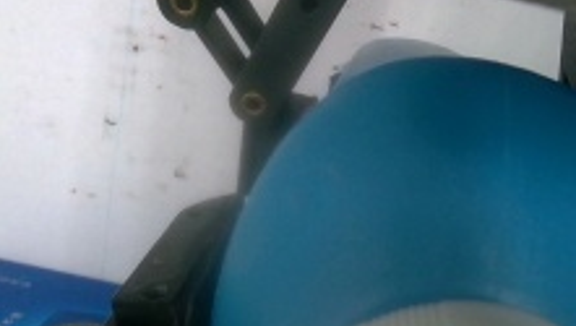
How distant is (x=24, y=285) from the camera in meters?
0.355

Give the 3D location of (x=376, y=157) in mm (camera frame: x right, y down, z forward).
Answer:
(11, -1, 69)

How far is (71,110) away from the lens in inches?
13.91

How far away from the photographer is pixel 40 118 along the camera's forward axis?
35.7cm

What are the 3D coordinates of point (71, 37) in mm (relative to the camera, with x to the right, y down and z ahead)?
(-124, -72, 346)

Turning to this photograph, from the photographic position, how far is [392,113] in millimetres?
72

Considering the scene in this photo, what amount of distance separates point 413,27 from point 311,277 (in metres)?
0.274

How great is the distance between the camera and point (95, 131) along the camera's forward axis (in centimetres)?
35.3

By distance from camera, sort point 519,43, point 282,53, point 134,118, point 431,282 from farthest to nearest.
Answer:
point 134,118 → point 519,43 → point 282,53 → point 431,282

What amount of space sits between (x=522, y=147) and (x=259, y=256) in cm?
3.6

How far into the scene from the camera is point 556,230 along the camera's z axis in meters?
0.065

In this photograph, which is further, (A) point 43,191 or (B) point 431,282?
(A) point 43,191

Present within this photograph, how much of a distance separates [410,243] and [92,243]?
333mm

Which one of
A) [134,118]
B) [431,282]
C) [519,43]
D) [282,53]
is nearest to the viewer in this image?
[431,282]

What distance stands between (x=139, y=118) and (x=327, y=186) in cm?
29.4

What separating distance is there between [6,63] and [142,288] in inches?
12.64

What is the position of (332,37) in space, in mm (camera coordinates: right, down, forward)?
(26, -71, 325)

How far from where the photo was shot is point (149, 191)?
35.5 centimetres

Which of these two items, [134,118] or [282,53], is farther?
[134,118]

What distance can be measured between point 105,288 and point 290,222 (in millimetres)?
321

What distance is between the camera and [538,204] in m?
0.065

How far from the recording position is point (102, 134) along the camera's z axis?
0.353m

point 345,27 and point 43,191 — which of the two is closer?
point 345,27
